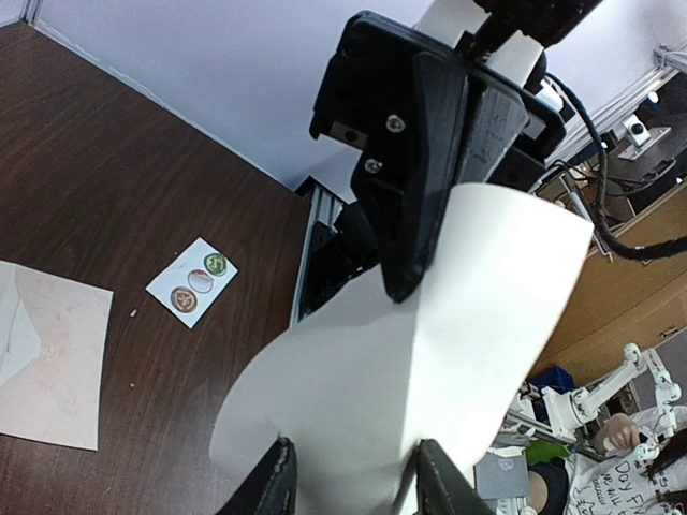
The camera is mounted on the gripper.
(1) i need the depth for point column 502, row 67
Reply in plain English.
Solution: Its depth is about 0.126m.
(2) Depth of point column 565, row 312 from the viewer? Reply in plain English.
Solution: Point column 565, row 312 sits about 2.504m away.
(3) depth from camera for point column 309, row 362
Reply in plain English.
Solution: That's 0.101m.
(4) Which lies at the greater depth: point column 201, row 227 or point column 206, row 500? Reply in plain English.
Solution: Point column 201, row 227 is the more distant one.
(5) Which is the far one, point column 389, row 28 or point column 438, row 254? Reply in plain English.
Solution: It's point column 389, row 28.
